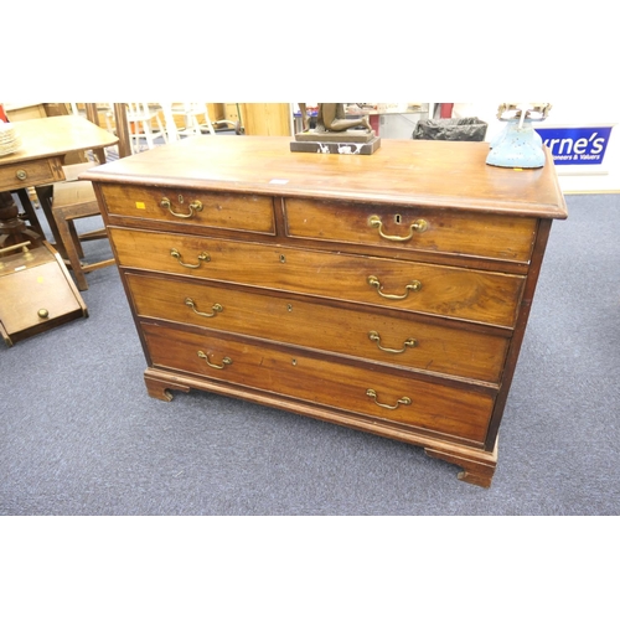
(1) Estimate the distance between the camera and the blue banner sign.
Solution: 3.51 metres
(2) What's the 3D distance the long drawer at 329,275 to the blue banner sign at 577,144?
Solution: 2.62 metres
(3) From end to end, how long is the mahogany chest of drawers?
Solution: 1.11 metres
